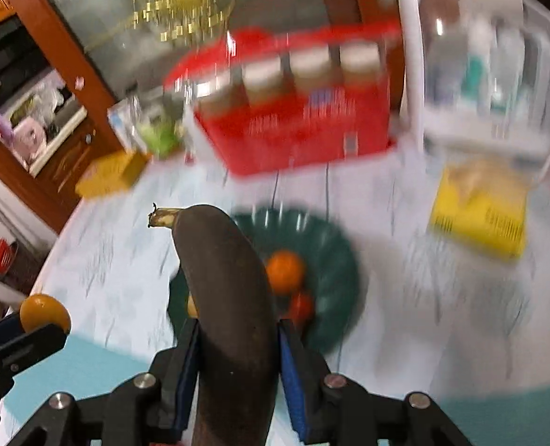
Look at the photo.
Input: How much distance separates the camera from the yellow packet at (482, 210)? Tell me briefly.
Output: 27.4 centimetres or so.
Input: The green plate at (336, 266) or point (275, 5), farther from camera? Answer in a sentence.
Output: Point (275, 5), it's more distant.
